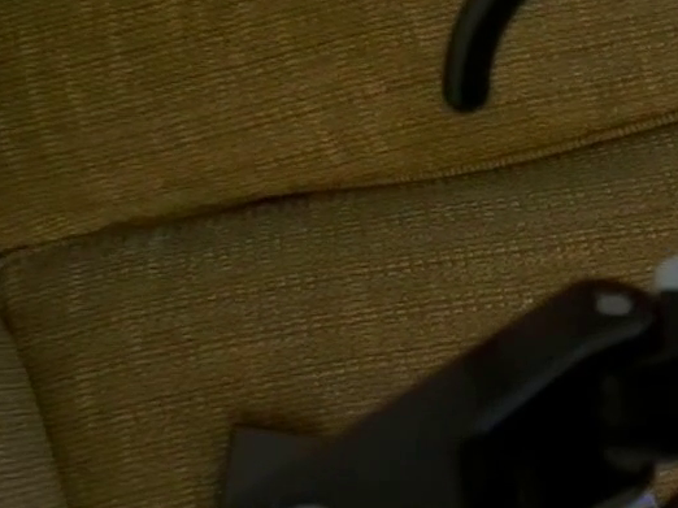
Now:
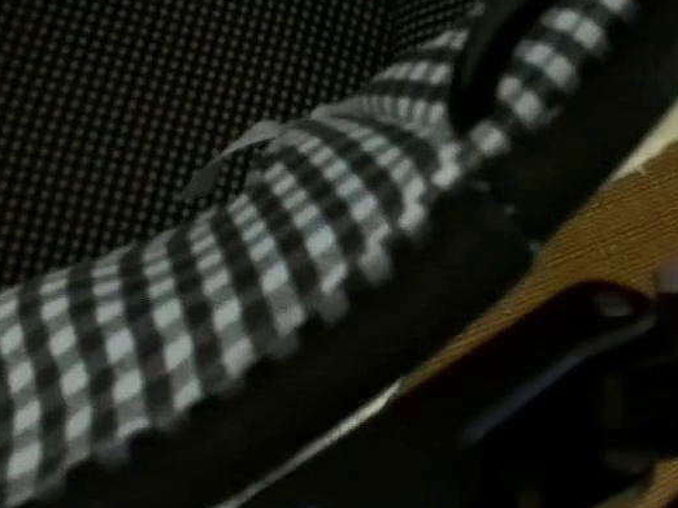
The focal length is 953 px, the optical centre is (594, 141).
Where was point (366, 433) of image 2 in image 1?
on the gripper
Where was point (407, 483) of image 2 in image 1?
on the gripper
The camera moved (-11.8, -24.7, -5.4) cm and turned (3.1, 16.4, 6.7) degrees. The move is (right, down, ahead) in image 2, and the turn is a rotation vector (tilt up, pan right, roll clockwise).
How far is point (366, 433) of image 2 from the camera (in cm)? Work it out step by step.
Match in image 1: it moves with the camera, so can't triangulate
Depth by eye ≈ 9.7 cm
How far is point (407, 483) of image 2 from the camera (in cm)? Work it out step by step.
Match in image 1: it moves with the camera, so can't triangulate
Depth by eye ≈ 9.0 cm
